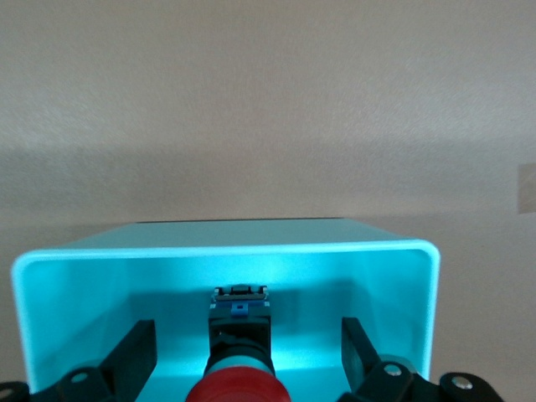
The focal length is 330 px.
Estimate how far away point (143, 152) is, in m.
0.168
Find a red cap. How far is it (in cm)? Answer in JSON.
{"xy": [231, 384], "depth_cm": 10.6}
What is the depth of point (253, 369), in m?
0.113
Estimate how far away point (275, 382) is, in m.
0.112
